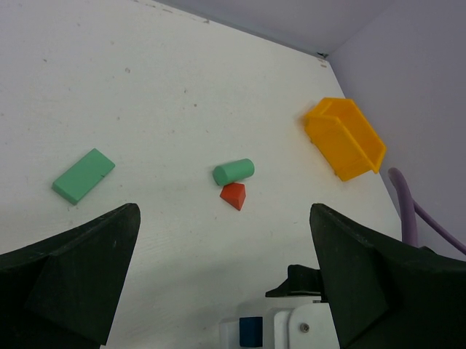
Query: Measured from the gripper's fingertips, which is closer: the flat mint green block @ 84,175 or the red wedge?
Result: the flat mint green block
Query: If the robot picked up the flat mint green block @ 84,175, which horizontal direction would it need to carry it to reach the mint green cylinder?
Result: right
